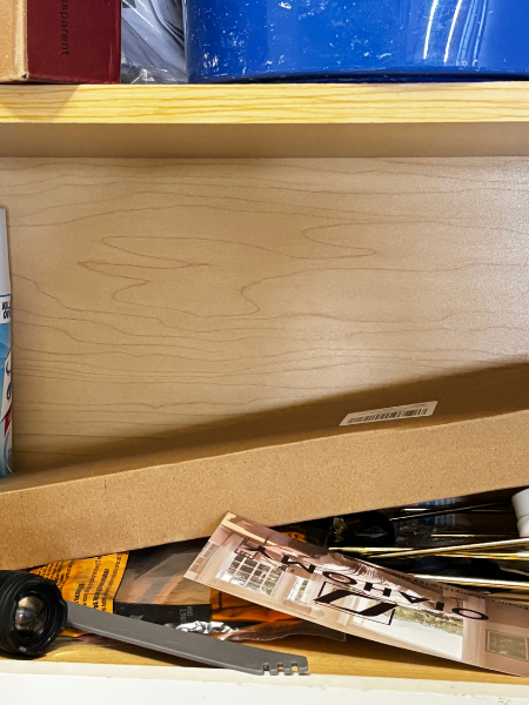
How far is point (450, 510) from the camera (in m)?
0.816
